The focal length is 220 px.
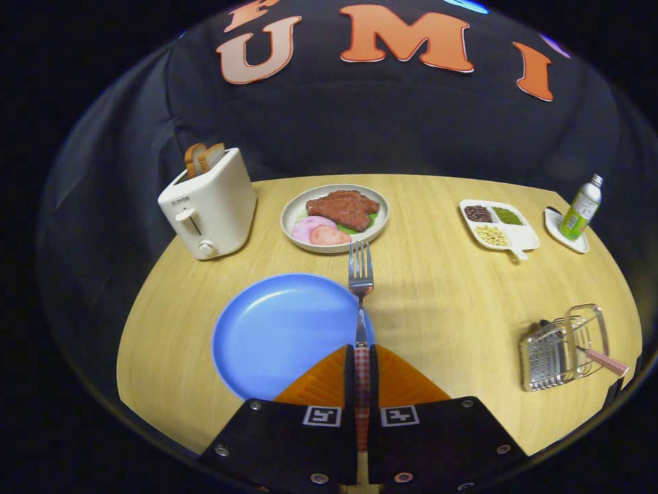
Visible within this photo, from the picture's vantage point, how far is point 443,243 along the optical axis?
0.343 metres

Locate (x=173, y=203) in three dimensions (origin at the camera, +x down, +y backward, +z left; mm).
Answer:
(-80, -287, 249)

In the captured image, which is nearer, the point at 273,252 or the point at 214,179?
the point at 214,179

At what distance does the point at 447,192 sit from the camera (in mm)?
471

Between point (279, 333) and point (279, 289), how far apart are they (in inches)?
2.79

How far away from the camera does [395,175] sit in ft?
1.865

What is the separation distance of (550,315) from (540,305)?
1.01 inches

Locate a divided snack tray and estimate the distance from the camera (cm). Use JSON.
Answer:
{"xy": [499, 225], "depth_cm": 33.1}

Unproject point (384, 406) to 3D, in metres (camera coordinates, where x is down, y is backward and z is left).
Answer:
(0.075, -0.068, -0.019)

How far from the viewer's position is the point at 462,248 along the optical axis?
32.6 cm

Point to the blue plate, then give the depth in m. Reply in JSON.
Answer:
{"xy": [260, 336], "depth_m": 0.253}

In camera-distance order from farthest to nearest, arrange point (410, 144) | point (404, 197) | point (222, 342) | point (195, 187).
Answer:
point (410, 144)
point (404, 197)
point (195, 187)
point (222, 342)

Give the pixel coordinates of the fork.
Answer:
(360,281)

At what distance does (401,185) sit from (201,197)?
1.458 feet

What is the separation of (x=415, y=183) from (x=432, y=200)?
0.325 ft

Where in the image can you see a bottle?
[581,207]

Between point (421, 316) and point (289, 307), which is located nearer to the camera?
point (421, 316)

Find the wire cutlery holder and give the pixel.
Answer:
[562, 346]

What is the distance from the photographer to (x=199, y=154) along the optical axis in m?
0.345

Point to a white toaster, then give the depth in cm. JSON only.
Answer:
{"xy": [211, 206], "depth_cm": 31.4}

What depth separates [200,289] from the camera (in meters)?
0.341

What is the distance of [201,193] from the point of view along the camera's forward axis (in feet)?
0.956

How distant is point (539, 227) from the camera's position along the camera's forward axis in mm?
329
